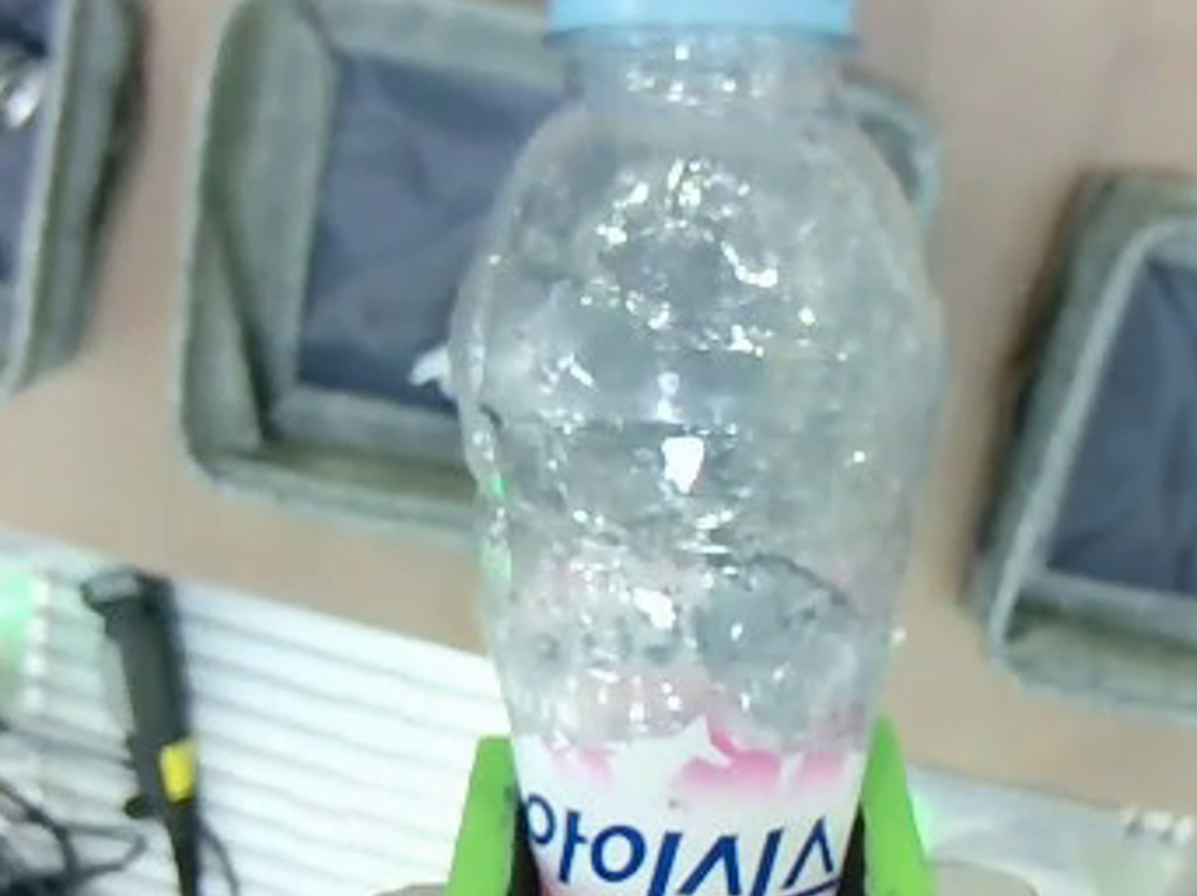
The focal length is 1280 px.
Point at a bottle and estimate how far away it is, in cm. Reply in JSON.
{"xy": [691, 365], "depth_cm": 10.3}
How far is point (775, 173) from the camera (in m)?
0.104
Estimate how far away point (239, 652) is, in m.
0.823
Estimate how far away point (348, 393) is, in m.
0.590
